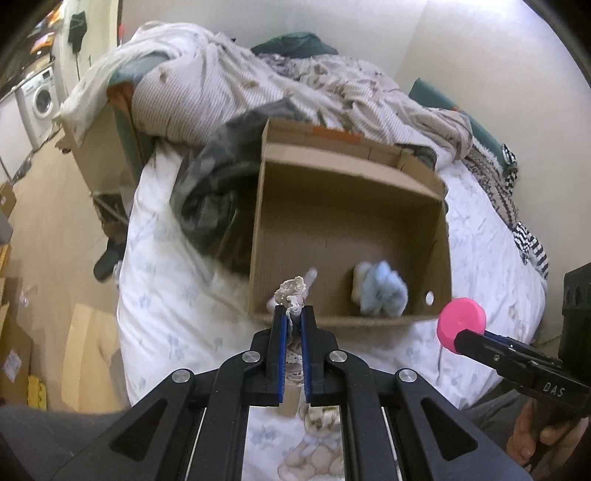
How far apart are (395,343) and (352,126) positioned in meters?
0.490

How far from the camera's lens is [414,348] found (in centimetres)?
31.8

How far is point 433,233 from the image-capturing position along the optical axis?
1.039 feet

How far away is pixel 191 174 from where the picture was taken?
0.980ft

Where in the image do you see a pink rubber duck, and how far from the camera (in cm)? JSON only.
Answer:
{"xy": [462, 322], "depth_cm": 13.5}

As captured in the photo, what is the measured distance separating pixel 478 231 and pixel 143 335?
0.860 meters

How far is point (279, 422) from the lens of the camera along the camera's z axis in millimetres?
225

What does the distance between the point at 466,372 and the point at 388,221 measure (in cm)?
34.1

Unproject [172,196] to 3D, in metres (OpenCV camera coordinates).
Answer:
(-0.197, -0.090, 0.327)

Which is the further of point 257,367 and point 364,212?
point 364,212

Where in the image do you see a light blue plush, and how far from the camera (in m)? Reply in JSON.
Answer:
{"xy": [382, 292], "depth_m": 0.272}

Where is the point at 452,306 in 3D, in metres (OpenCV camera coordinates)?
(0.129, 0.044, 0.147)

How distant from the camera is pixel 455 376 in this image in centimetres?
29.4

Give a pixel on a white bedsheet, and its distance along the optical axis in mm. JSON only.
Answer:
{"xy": [177, 315], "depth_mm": 270}

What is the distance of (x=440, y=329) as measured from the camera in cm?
14.7

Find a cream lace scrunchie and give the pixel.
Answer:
(292, 291)

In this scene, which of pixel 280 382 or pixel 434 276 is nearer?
pixel 280 382

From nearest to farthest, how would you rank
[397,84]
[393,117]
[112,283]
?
1. [393,117]
2. [112,283]
3. [397,84]

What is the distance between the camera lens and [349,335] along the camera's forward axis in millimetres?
308

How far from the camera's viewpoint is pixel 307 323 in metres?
0.104

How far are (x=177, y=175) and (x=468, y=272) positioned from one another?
680 mm

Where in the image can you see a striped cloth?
(532, 244)

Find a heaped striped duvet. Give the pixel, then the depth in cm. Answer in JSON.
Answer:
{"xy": [229, 85], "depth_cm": 43.3}
